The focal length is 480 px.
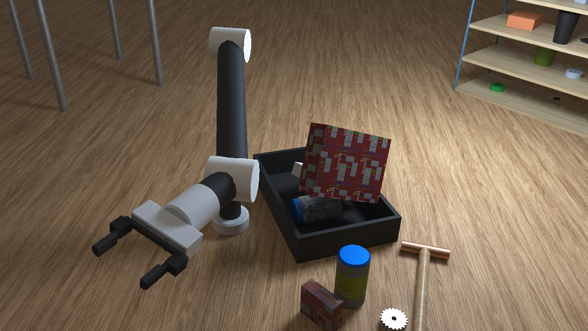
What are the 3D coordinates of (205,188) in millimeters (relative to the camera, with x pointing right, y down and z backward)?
(-132, 34, -717)

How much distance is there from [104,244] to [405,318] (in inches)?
23.82

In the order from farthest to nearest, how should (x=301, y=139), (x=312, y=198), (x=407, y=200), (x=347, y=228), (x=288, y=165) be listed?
(x=301, y=139) > (x=288, y=165) > (x=407, y=200) > (x=312, y=198) > (x=347, y=228)

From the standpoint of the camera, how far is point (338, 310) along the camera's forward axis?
912 millimetres

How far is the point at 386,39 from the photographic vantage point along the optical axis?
256.1 cm

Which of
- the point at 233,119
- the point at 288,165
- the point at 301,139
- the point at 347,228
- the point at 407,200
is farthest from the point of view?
the point at 301,139

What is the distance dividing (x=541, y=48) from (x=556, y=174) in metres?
0.609

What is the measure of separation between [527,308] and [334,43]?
5.755 feet

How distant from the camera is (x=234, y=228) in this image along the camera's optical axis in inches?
45.94

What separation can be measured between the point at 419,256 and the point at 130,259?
0.661 metres

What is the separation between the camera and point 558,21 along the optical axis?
1.635m

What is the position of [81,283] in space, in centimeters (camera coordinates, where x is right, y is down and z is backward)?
(-45.6, 25.2, -103.4)

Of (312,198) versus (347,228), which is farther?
(312,198)

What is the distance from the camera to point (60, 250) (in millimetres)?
1119

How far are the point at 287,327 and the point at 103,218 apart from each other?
57.5cm

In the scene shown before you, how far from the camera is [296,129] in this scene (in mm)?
1663

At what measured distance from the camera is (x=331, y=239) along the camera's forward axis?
1.098 m

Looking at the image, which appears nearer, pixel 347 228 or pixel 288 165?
pixel 347 228

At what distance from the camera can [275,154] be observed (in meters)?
1.377

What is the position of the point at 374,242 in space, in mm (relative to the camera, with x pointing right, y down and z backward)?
(192, 184, -1152)

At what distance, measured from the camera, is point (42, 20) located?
5.108ft

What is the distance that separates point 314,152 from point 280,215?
0.630ft
